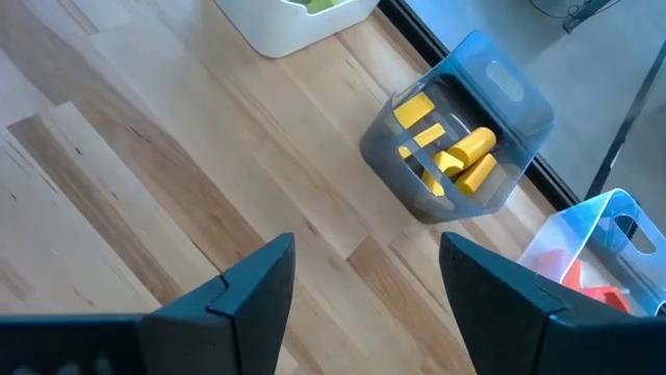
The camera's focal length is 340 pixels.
Determine the axial distance between the fingertips and the yellow bar block at (433,131). [mm] Roughly is fine. Return JSON.
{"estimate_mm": 274}
Is the yellow bar block at (433,131) further left than the gripper is? Return JSON.
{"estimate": false}
